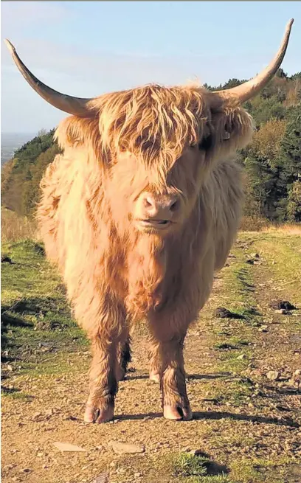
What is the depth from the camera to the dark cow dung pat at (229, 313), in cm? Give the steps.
Edge pixels: (214, 314), (243, 315)
Actual span parallel to the image plane ≈ 28.4 cm
Span in the image = √((243 - 214)² + (315 - 314)²) = 29 px
Focal length ≈ 610 px
Distance = focal length × actual span / span in the image = 610 × 28.4 / 29 = 597.4 cm
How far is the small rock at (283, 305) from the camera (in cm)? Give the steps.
Edge pixels: (270, 304), (296, 307)
Actual span parallel to the image plane ≈ 27.1 cm
Span in the image = √((296 - 270)² + (307 - 304)²) = 26 px
Distance = focal length × actual span / span in the image = 610 × 27.1 / 26 = 635.8 cm
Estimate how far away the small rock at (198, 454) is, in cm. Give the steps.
Edge pixels: (189, 452), (207, 454)
Actual span parallel to the image plane ≈ 9.1 cm
Span in the image = √((207 - 189)² + (454 - 452)²) = 18 px
Distance = focal length × actual span / span in the image = 610 × 9.1 / 18 = 308.4 cm
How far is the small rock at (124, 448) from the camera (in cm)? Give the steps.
Edge pixels: (109, 445), (145, 450)
Actual span parallel to the image plane ≈ 18.4 cm
Span in the image = √((145 - 109)² + (450 - 445)²) = 36 px
Distance = focal length × actual span / span in the image = 610 × 18.4 / 36 = 311.8 cm
